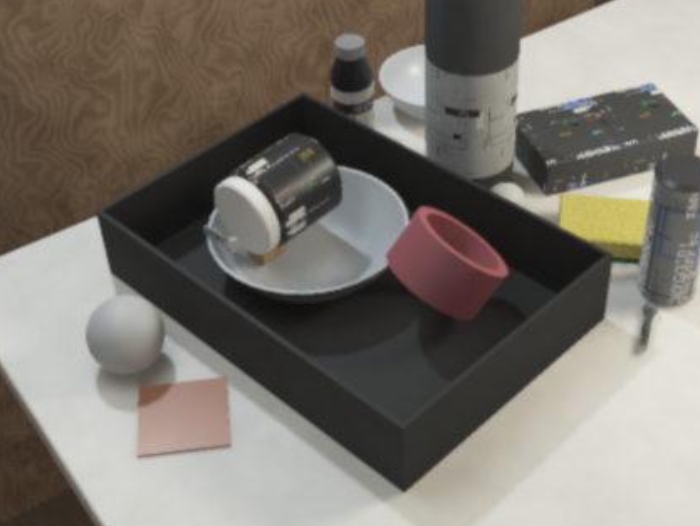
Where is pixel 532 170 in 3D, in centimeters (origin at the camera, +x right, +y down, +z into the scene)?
(18.5, -9.3, 117.6)

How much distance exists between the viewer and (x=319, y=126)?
118.9cm

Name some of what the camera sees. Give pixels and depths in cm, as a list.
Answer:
- box (601, 138): 116.3 cm
- jar (279, 194): 101.8 cm
- can (677, 227): 97.4 cm
- ball (125, 335): 95.9 cm

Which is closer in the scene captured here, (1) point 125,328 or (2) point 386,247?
(1) point 125,328

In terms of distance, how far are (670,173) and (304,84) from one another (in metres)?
0.774

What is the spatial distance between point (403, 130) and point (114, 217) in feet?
1.145

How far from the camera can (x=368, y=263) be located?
1.081 meters

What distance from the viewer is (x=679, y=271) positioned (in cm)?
100.4

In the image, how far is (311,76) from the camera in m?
1.638

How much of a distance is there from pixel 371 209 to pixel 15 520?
952 mm

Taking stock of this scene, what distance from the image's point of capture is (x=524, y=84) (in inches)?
51.81

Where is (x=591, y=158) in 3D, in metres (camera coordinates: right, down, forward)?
(0.238, -0.103, 1.147)

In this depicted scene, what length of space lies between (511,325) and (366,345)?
12.9cm

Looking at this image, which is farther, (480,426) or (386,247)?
(386,247)

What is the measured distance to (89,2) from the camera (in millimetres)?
1377

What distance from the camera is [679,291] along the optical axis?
1.020 m

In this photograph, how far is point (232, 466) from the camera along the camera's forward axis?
0.922 m
